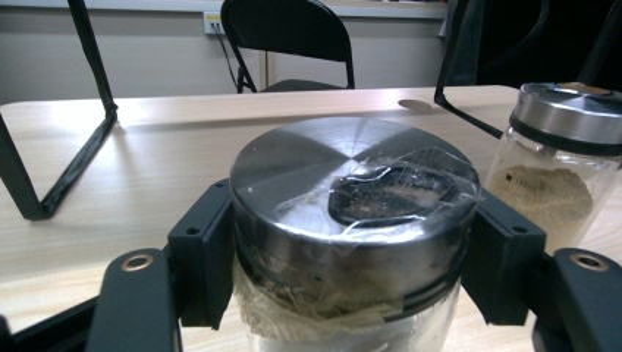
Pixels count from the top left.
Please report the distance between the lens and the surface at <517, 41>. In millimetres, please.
1333 millimetres

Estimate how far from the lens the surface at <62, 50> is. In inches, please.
49.8 inches

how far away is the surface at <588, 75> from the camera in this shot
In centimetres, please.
31.6 centimetres

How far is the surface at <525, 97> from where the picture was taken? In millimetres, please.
201 millimetres

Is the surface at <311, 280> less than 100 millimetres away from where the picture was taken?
yes

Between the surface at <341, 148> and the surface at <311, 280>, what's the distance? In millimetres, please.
39 millimetres

